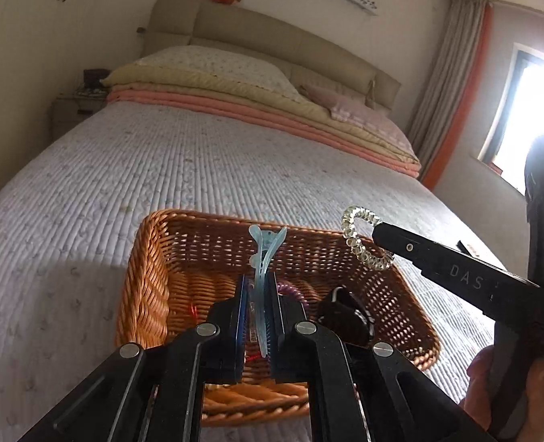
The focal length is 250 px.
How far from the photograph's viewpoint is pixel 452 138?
1.585m

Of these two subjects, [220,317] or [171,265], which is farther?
[171,265]

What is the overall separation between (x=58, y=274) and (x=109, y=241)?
76mm

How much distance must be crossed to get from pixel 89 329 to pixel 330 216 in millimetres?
436

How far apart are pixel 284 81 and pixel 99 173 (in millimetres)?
922

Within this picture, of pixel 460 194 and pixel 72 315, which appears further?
pixel 460 194

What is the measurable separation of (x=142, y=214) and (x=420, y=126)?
2364mm

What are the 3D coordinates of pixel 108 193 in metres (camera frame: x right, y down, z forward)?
(-0.238, -0.041, 0.304)

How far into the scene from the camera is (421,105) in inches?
71.00

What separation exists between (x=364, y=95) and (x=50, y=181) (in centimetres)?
191.7

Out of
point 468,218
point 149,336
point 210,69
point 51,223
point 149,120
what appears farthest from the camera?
point 468,218

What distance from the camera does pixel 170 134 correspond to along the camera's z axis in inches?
22.54

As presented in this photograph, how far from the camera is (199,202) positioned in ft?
1.199

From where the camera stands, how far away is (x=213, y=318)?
0.282ft

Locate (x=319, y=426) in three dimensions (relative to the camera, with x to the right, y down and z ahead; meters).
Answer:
(0.012, 0.049, 0.043)

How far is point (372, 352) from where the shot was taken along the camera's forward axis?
65 millimetres

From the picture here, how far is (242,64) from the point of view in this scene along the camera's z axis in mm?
911

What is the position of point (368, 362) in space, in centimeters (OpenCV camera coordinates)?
(3.1, 4.5, 6.6)

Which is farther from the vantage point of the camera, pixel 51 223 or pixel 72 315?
pixel 51 223

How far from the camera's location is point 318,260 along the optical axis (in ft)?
0.957

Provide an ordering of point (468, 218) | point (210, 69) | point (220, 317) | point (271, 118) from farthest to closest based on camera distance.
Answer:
point (468, 218)
point (271, 118)
point (210, 69)
point (220, 317)

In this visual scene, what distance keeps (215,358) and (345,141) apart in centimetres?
121.3

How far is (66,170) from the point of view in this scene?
30.6 cm
